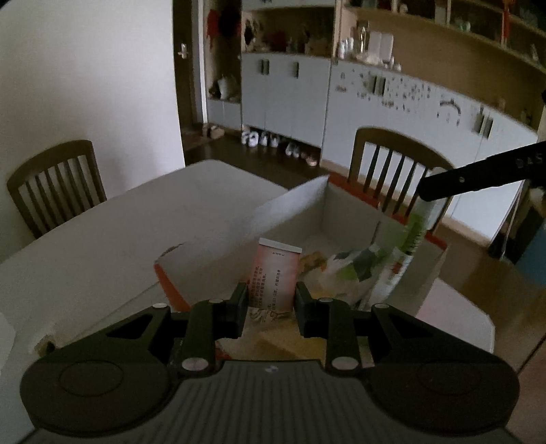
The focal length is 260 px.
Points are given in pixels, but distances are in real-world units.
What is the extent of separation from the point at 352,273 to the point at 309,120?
2.016 meters

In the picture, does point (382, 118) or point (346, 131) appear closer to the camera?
point (382, 118)

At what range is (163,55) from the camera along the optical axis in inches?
37.56

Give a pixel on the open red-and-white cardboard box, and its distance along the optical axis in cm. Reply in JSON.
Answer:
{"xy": [218, 254], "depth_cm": 29.6}

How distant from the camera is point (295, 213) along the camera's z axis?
1.211 ft

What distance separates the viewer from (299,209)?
1.212 feet

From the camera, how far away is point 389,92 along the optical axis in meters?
1.487

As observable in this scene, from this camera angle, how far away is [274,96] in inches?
84.69

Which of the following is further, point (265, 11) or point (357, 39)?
point (265, 11)

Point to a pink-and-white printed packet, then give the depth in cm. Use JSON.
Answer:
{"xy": [275, 275], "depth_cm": 15.0}

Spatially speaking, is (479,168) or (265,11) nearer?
(479,168)

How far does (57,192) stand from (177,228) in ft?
2.991

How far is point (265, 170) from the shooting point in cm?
218.9

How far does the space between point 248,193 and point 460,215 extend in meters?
1.852

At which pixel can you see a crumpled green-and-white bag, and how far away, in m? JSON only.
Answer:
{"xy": [355, 270], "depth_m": 0.310}

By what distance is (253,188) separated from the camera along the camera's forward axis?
0.548m

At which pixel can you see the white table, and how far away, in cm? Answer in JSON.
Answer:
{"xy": [102, 239], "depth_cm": 40.8}

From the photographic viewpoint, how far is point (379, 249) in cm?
33.8

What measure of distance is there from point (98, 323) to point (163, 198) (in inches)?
11.75

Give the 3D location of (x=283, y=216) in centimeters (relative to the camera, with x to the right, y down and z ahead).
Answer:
(1.8, -1.5, 35.0)

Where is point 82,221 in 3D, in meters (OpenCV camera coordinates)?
(-0.402, -0.013, 0.441)
